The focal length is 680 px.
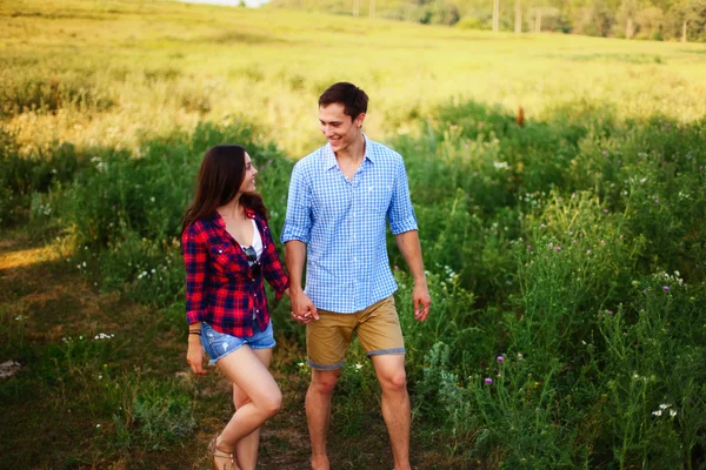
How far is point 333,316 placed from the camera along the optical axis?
143 inches

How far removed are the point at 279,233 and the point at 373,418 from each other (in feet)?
8.29

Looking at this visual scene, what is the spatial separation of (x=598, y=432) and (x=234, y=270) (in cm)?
220

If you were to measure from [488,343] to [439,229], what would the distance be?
1.79 meters

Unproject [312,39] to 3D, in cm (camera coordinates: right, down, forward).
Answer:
(-79, -381, 1331)

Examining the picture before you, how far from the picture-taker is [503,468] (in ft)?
12.4

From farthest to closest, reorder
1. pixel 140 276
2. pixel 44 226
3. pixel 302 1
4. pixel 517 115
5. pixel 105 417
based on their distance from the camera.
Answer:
pixel 302 1 → pixel 517 115 → pixel 44 226 → pixel 140 276 → pixel 105 417

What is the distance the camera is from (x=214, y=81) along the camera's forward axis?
11.5 m

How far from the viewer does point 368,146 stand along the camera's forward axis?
361 centimetres

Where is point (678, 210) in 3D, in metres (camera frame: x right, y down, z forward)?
(2.73, -0.20, 5.74)

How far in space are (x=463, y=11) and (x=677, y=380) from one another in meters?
10.5

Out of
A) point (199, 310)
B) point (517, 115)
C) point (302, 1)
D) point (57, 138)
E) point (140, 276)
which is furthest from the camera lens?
point (302, 1)

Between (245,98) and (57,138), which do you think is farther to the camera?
(245,98)

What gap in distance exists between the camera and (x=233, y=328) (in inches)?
132

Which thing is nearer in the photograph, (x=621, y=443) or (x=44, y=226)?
(x=621, y=443)

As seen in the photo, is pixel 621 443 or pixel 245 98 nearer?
pixel 621 443

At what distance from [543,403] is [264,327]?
1916mm

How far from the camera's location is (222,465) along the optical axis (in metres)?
3.49

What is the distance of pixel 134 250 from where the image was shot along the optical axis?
6715 millimetres

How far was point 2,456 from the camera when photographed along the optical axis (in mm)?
4113

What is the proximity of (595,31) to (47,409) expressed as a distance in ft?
31.2

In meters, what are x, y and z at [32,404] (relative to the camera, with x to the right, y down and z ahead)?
(-2.19, 1.16, 4.67)

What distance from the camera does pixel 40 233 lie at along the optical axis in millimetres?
7512
